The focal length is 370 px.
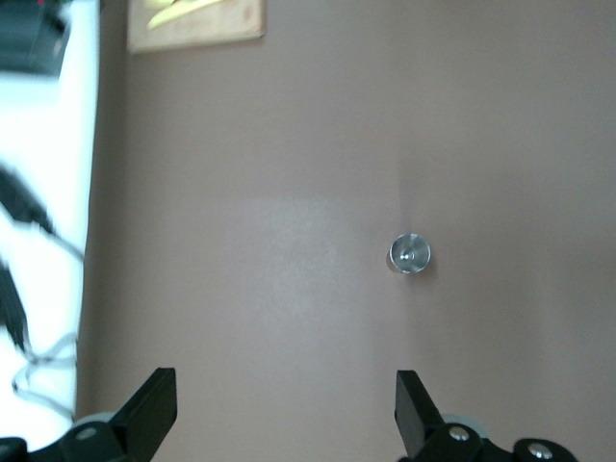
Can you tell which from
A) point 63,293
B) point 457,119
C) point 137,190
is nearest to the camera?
point 63,293

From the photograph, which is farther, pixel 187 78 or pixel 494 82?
pixel 187 78

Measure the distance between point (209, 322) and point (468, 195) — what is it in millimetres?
441

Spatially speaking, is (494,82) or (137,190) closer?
(494,82)

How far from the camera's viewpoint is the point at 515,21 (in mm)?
585

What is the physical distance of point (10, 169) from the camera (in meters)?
0.536

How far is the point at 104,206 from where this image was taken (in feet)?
2.062

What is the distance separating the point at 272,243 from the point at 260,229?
3.1 cm

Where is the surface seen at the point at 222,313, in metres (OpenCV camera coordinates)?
(-0.138, 0.121, 0.579)

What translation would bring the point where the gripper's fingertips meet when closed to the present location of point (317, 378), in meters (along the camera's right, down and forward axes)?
(0.019, 0.149, 0.384)

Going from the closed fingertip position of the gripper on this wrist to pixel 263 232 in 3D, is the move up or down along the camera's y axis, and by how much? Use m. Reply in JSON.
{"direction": "up", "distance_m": 0.066}

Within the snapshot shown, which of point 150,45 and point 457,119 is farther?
point 150,45

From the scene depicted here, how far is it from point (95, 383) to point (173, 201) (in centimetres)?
31.5

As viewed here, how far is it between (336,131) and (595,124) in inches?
15.15

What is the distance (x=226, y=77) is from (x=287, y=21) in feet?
0.464

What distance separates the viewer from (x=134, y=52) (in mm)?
660

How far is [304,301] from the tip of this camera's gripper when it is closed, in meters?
0.404

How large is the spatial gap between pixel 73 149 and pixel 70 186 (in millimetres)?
54

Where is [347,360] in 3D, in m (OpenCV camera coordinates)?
(0.053, 0.184, 0.546)

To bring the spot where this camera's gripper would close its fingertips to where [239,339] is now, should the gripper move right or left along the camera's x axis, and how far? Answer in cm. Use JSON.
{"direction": "left", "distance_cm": 10.0}

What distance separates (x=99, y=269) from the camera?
2.014 ft

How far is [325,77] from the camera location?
0.612 m

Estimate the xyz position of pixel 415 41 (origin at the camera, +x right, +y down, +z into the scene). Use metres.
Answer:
(0.169, -0.314, 0.602)

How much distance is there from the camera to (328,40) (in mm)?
620

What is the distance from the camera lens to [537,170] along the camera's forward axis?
551mm

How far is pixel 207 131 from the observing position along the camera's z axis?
2.049 feet

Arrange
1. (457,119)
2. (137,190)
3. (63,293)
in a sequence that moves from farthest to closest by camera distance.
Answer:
(137,190) → (457,119) → (63,293)
